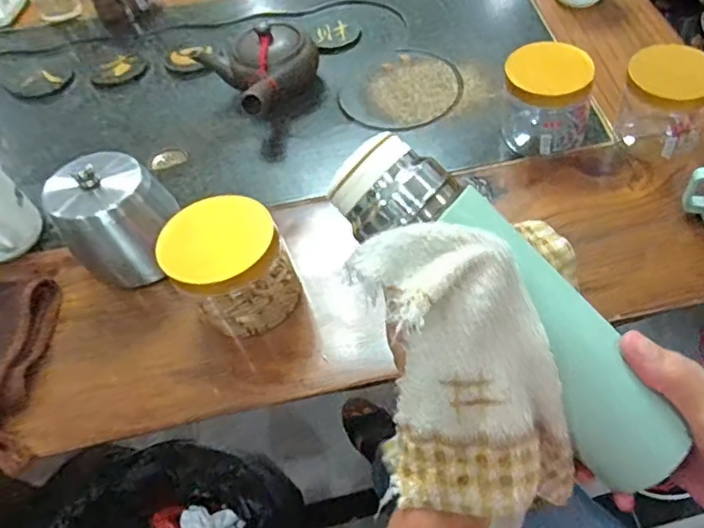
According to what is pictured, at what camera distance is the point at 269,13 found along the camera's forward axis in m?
0.757

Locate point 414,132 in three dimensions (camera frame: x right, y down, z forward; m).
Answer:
(0.070, -0.137, 0.594)

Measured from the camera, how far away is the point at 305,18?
0.740m

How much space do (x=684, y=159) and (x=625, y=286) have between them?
17.0cm

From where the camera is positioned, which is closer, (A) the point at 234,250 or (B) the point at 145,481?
(A) the point at 234,250

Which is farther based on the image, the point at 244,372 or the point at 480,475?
the point at 244,372

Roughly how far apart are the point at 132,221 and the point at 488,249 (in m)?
0.352

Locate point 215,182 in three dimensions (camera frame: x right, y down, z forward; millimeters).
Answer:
(-126, -79, 596)

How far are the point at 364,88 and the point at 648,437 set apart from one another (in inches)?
19.45

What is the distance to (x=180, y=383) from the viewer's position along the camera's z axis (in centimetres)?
46.6

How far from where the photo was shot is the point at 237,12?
2.557 ft

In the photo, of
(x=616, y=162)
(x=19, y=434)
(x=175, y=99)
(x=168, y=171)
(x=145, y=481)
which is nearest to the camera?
(x=19, y=434)

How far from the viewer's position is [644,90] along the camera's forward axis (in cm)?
47.1

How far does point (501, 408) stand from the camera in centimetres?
24.9

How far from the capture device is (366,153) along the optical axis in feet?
0.950

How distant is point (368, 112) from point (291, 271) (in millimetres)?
233

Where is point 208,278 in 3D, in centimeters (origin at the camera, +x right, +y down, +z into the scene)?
(-9.5, 1.1, 42.8)

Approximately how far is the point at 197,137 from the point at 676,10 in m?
0.597

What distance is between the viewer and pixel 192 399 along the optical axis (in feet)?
1.486

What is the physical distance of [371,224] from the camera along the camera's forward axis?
0.286 m

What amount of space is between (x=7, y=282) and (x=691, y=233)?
591mm

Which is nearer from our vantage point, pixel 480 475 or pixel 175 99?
pixel 480 475

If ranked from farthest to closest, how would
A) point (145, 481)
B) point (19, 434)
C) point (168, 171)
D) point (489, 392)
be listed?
point (145, 481) → point (168, 171) → point (19, 434) → point (489, 392)
